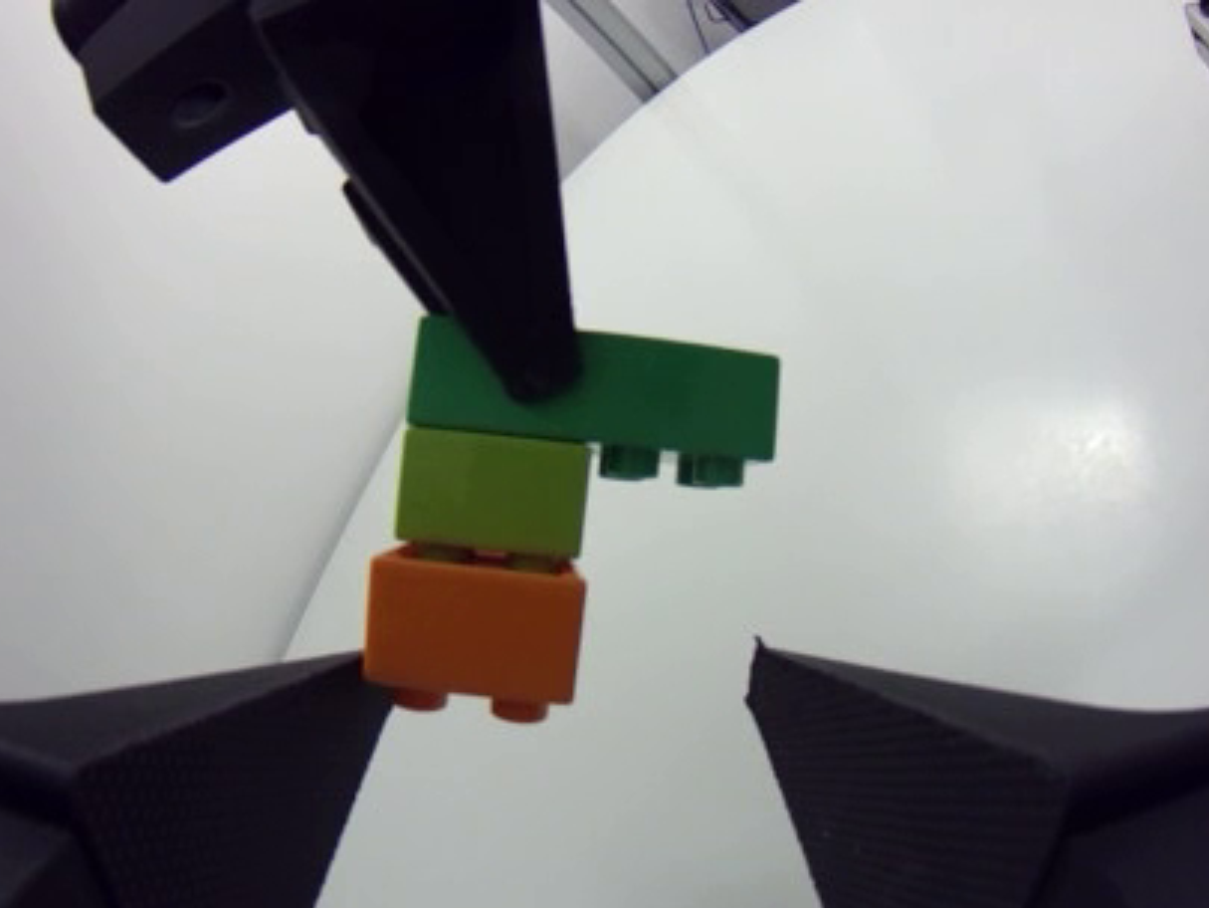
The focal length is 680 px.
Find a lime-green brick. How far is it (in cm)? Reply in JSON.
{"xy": [494, 491], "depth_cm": 10.8}
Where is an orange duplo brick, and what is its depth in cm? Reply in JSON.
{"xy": [473, 625], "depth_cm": 10.0}
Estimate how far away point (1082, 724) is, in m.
0.05
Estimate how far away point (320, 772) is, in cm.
8.7
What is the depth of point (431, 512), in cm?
10.7
